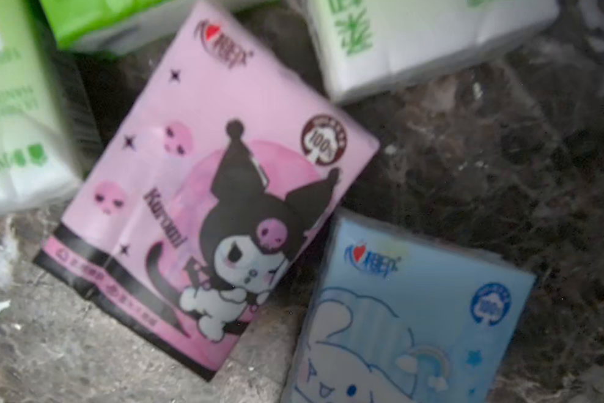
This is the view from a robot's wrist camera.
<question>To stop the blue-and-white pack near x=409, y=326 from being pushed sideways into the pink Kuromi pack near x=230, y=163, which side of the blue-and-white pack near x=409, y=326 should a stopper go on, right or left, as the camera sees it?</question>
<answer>left</answer>
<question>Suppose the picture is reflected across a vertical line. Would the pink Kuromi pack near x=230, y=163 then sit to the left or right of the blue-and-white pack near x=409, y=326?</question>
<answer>right</answer>
